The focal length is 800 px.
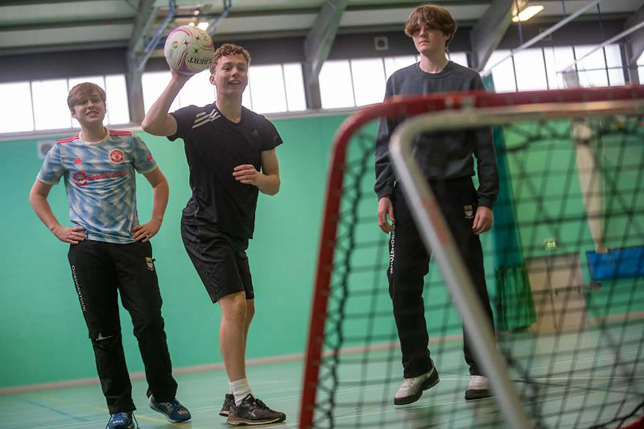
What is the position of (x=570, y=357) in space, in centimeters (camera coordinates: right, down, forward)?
(167, 96, 542)

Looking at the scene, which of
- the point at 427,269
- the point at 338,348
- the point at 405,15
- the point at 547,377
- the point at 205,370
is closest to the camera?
the point at 338,348

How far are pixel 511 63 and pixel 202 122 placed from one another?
871 centimetres

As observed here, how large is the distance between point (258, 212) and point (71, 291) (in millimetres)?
2484

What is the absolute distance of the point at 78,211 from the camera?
3.86 m

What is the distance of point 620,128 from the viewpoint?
234cm

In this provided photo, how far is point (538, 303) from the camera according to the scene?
7.70 m

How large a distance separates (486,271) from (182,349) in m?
3.85

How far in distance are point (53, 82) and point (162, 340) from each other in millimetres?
7977

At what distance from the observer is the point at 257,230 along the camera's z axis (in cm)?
1032

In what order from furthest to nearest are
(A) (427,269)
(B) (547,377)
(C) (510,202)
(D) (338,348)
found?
(C) (510,202) → (A) (427,269) → (B) (547,377) → (D) (338,348)

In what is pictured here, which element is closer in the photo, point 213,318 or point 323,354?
point 323,354

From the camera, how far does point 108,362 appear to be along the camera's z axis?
371 cm

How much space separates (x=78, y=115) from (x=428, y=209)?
2.76m

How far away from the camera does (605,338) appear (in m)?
5.50

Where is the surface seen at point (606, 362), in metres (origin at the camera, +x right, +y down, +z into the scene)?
(1.67, 0.87, 4.72)

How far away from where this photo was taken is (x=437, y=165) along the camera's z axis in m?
3.47

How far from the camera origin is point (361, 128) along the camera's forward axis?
170cm

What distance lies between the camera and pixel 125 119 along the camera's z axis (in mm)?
11031

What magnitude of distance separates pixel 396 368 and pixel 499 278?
337 centimetres

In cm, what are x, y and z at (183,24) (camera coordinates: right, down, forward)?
(-184, -252, 1064)

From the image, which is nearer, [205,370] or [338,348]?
[338,348]

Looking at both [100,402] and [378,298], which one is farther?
[378,298]
